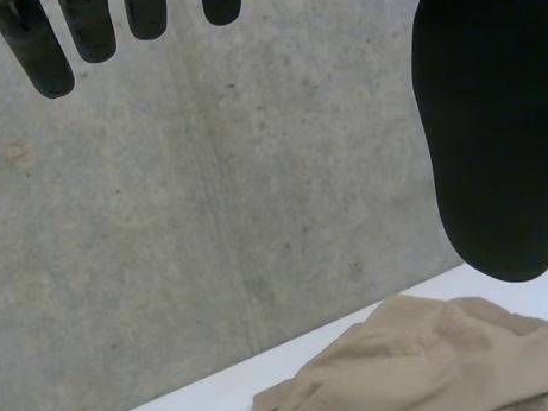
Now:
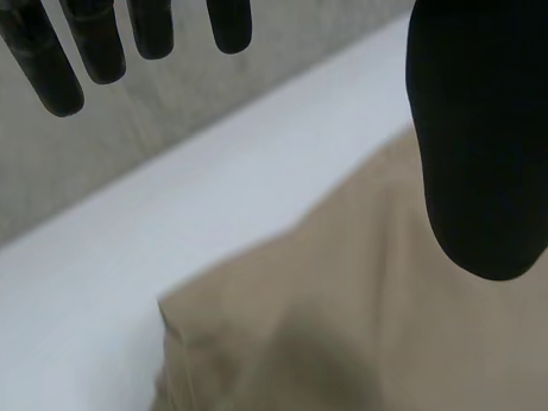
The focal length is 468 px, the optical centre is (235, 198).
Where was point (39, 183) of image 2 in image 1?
[148, 363]
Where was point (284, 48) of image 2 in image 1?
[399, 256]
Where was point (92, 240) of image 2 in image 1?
out of view
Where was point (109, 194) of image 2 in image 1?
[211, 386]
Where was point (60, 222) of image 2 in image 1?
[159, 408]
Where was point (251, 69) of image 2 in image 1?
[364, 274]
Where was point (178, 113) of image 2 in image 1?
[288, 310]
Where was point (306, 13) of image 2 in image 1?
[424, 225]
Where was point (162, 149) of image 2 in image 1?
[267, 343]
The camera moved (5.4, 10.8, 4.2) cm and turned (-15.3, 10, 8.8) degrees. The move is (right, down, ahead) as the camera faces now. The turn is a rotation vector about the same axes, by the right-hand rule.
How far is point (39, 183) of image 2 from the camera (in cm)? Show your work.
In image 1: (148, 363)
Lens distortion: small
Corrected for the turn = (148, 363) rotated by (15.3, -10, -8.8) degrees = (85, 253)
Shift in y = 253 − 183 = 70 px
Pixels from centre = 253 − 198 = 55 px
Depth = (focal length × move down − pixels from centre × move ahead) / shift = (468 × 10.8 − 55 × 4.2) / 70 = (5054.4 − 231) / 70 = 4823.4 / 70 = 68.9 cm
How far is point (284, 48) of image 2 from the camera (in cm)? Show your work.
In image 1: (399, 256)
Lens distortion: small
Corrected for the turn = (399, 256) rotated by (15.3, -10, -8.8) degrees = (310, 112)
Shift in y = 112 − 48 = 64 px
Pixels from centre = 112 − 198 = -86 px
Depth = (focal length × move down − pixels from centre × move ahead) / shift = (468 × 10.8 − (-86) × 4.2) / 64 = (5054.4 − (-361.2)) / 64 = 5415.6 / 64 = 84.6 cm
